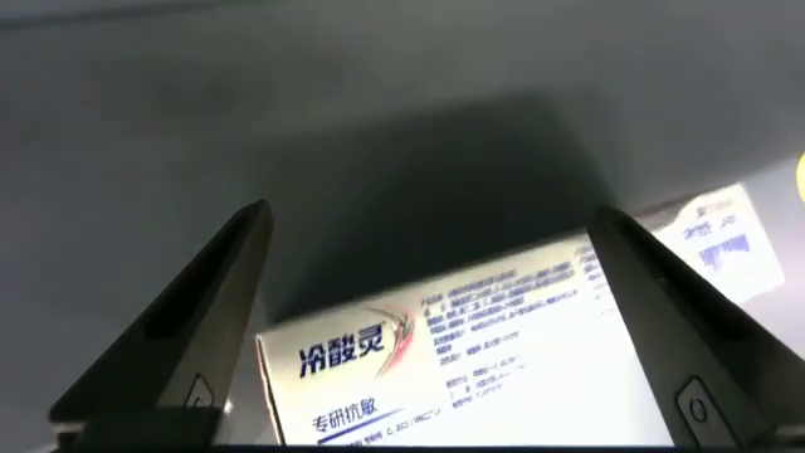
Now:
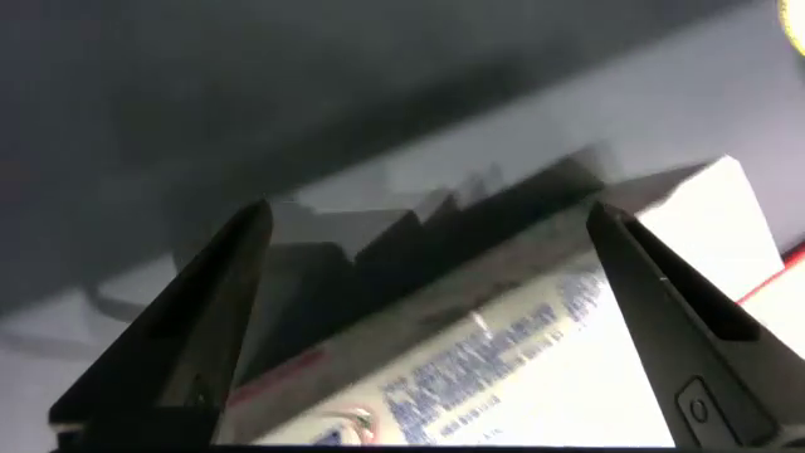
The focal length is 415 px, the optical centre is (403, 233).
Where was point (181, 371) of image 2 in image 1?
on the gripper
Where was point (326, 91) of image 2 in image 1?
[377, 244]
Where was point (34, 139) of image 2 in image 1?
[120, 277]
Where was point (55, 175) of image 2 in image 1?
[132, 311]
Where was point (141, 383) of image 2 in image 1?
on the gripper
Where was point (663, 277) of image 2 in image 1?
on the gripper
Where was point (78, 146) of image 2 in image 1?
[156, 286]
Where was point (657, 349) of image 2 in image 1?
on the gripper
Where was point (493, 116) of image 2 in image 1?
hidden
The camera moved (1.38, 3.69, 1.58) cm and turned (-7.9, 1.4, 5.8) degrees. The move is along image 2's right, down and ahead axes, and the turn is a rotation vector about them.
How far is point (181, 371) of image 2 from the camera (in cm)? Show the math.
In image 1: it moves with the camera, so can't triangulate
Estimated depth ≈ 7.5 cm
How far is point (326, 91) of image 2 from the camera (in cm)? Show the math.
In image 1: (377, 244)
Lens distortion: small
Without the rotation = (377, 244) rotated by (7.9, -1.4, -5.8) degrees = (365, 190)
Shift in y = 190 - 91 = 99 px
Pixels from centre = 190 - 233 = -43 px
Depth = (focal length · move down - pixels from centre · move ahead) / shift = (415 · 3.69 - (-43) · 1.58) / 99 = (1531.35 - (-67.94)) / 99 = 1599.29 / 99 = 16.2 cm
